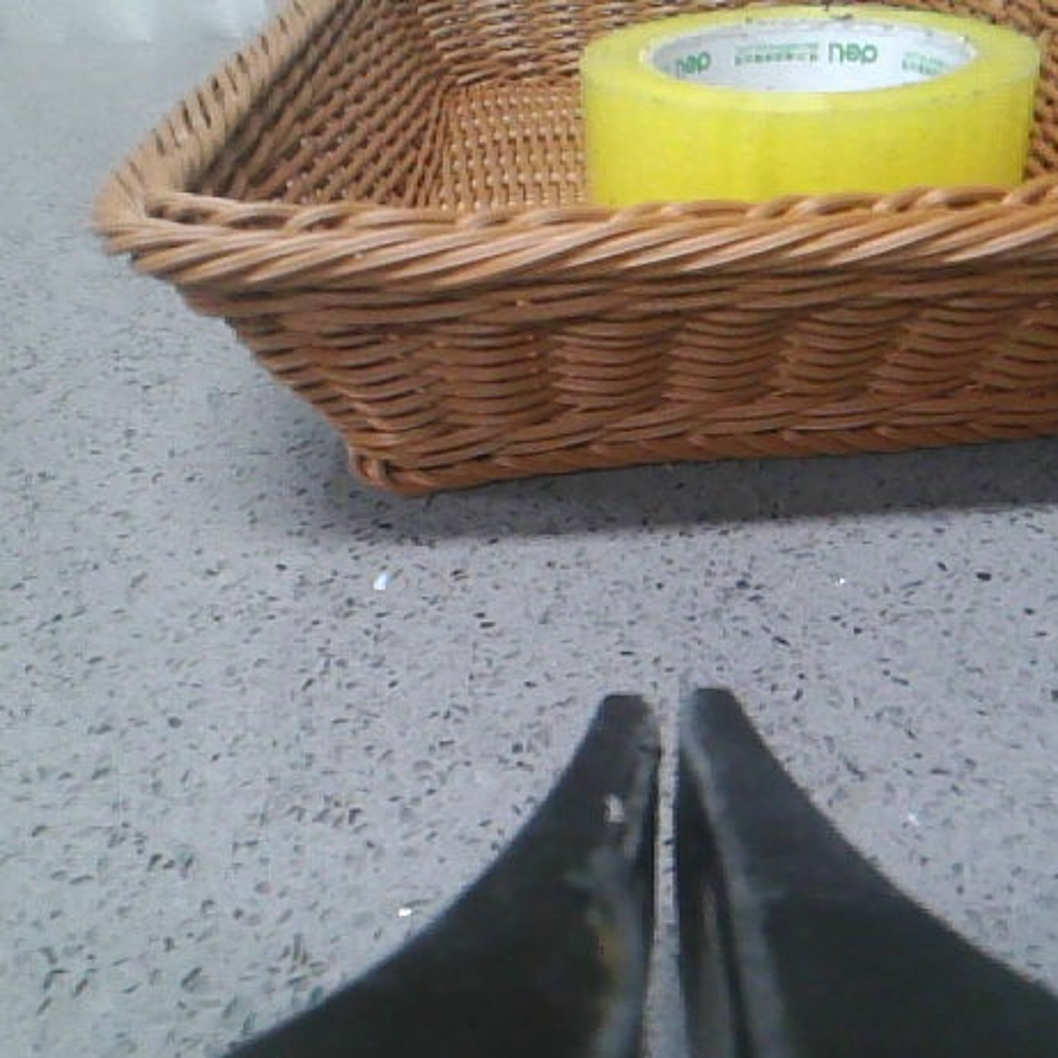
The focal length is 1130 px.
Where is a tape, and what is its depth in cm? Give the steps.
Location: (749, 104)
Endpoints: (583, 111), (1034, 89)
Size in pixels = sqrt((1034 - 583)^2 + (111 - 89)^2) = 452 px
Real size ≈ 10.3 cm
Depth = focal length * real size / size in pixels = 1130 * 10.3 / 452 = 25.8 cm
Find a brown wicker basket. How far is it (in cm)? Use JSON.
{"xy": [1040, 297], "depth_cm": 20.3}
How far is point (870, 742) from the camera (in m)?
0.180
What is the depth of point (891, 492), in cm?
23.5
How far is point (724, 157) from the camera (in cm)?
24.2
